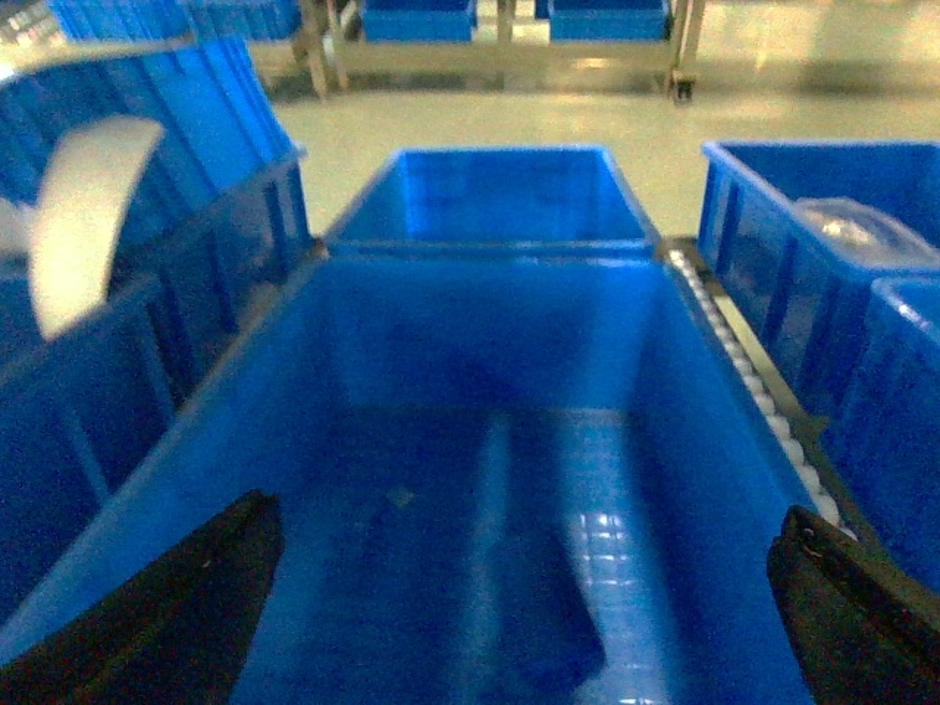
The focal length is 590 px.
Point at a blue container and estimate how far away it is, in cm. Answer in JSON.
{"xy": [523, 199], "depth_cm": 90.4}
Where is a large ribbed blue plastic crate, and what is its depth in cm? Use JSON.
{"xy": [801, 293], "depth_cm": 59.6}
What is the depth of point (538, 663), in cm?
37.8
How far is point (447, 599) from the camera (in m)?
0.419
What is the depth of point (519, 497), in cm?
49.7
